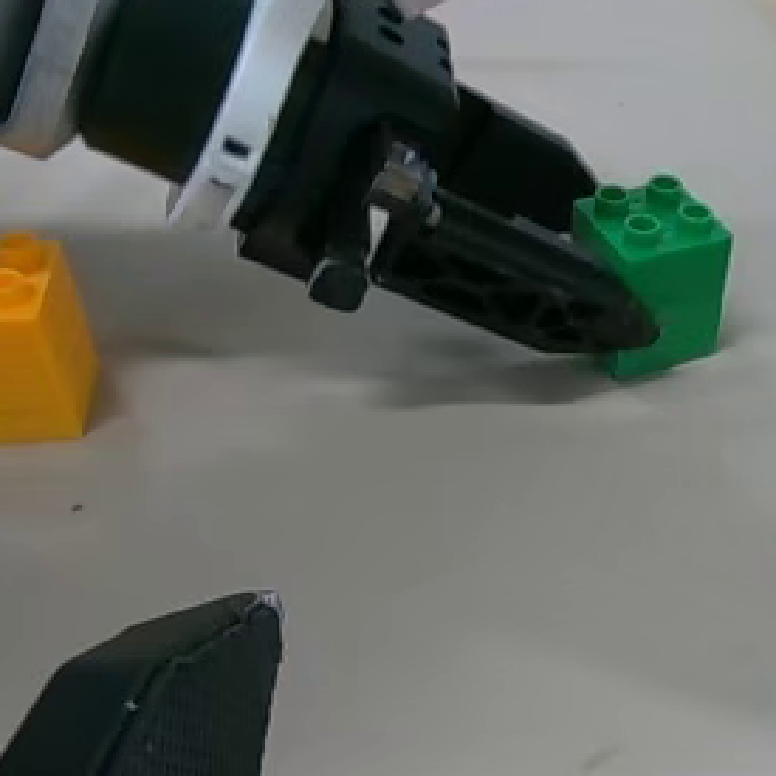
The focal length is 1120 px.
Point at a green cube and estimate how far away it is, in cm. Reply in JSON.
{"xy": [650, 235], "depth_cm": 26.6}
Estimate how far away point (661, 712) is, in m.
0.217
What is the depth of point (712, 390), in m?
0.287
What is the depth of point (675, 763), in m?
0.209
